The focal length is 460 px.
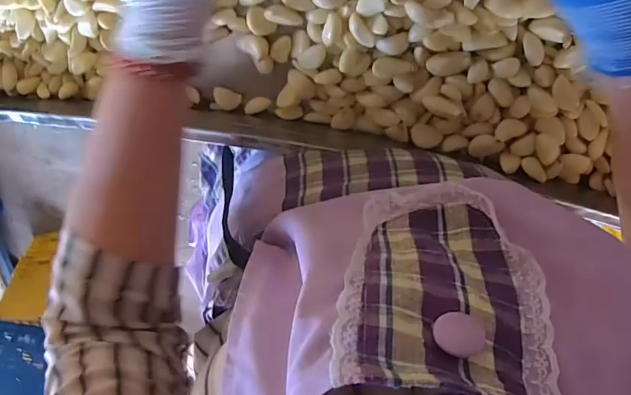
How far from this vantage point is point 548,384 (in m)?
0.14

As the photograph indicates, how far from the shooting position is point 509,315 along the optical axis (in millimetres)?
168

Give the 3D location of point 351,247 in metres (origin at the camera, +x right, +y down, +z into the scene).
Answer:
(0.015, 0.021, 0.188)

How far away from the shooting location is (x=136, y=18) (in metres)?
0.21

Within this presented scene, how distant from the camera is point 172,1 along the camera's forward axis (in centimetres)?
20.4

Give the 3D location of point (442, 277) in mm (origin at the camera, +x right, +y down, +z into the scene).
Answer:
(51, 31, 175)

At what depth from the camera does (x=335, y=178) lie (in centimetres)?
32.1

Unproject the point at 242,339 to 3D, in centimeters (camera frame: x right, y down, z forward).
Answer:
(-3.1, 5.8, 18.2)

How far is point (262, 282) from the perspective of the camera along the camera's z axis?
21.2 centimetres

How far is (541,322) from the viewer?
16.3 centimetres

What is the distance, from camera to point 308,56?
1.212 ft

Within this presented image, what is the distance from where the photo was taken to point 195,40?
0.23 metres
